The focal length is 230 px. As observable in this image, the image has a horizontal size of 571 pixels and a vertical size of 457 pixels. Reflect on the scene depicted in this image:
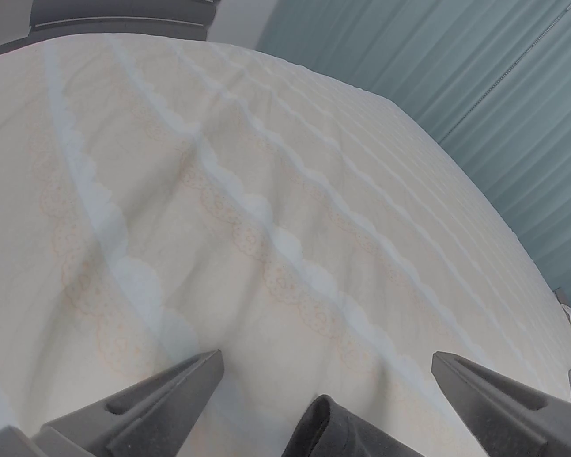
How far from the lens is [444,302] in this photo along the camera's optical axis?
0.167 meters

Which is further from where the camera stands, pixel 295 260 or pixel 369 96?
pixel 369 96

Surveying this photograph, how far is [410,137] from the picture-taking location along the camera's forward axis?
22.95 inches

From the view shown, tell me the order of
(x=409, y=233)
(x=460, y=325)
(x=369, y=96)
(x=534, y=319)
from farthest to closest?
(x=369, y=96)
(x=534, y=319)
(x=409, y=233)
(x=460, y=325)

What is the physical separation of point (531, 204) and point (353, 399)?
1572 millimetres

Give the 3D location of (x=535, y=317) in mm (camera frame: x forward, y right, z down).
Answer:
(284, 526, 183)

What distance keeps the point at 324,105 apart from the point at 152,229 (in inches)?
13.19

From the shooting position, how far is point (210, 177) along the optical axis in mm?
141

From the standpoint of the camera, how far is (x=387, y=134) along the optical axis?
0.436 m

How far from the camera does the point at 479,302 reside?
0.653 feet

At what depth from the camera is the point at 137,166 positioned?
0.396ft

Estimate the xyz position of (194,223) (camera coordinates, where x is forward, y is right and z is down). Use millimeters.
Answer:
(117, -47, -3)

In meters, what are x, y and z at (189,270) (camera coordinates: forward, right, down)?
(0.101, -0.044, 0.018)

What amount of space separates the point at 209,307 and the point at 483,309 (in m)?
0.287

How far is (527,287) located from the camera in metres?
0.361

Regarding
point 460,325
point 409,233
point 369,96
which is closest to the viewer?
point 460,325

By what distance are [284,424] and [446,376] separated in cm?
6.9

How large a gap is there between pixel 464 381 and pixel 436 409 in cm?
8.3

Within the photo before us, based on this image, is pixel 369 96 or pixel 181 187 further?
pixel 369 96

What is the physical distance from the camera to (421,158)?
46.4 centimetres

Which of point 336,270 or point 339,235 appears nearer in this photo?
point 336,270

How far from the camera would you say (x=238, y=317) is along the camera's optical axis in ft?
0.319

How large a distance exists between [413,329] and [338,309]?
66 mm
